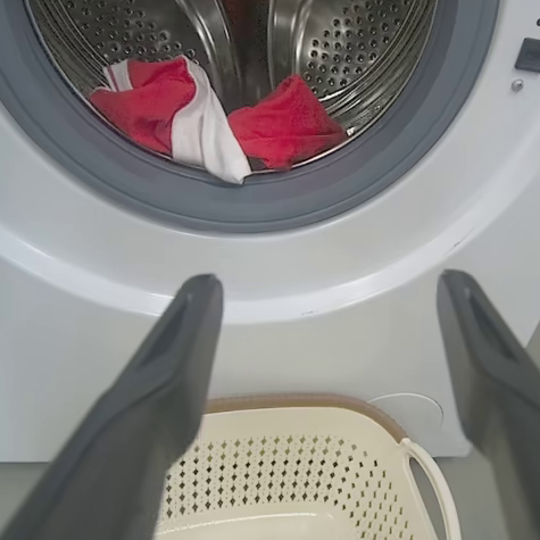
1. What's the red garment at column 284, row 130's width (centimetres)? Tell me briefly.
About 7.6 centimeters across.
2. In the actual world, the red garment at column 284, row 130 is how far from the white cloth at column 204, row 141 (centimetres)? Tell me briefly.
Somewhere around 6.5 centimeters.
